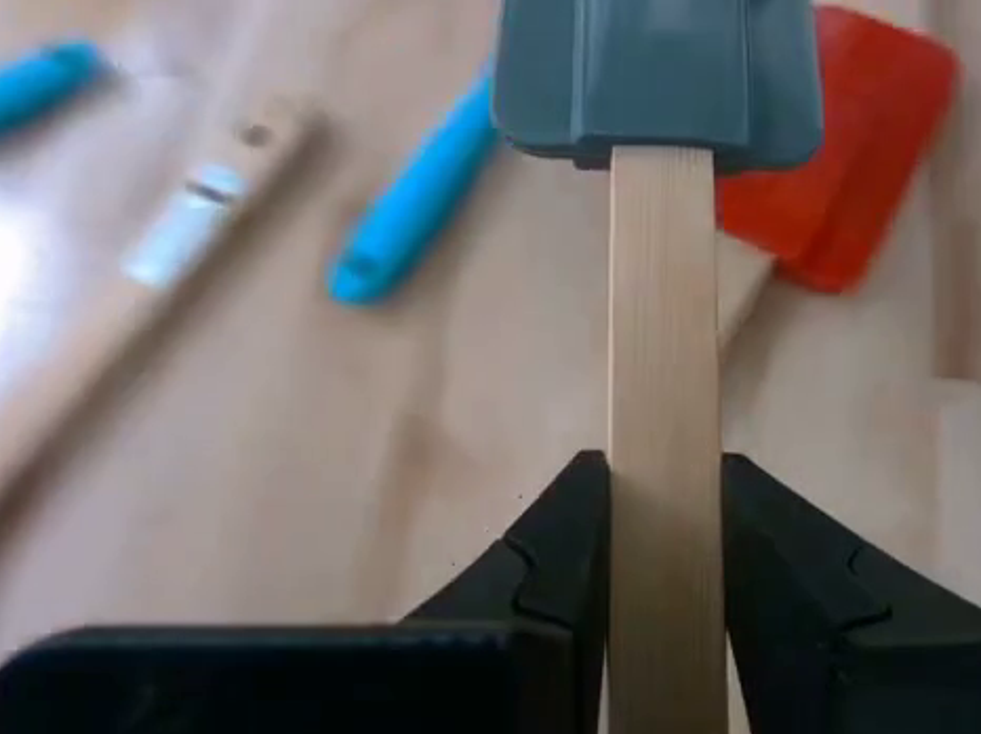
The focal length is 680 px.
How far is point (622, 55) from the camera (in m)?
0.123
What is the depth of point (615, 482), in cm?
9.5
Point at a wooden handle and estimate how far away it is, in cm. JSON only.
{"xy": [666, 604], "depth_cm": 9.1}
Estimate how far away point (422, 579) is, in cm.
16.1
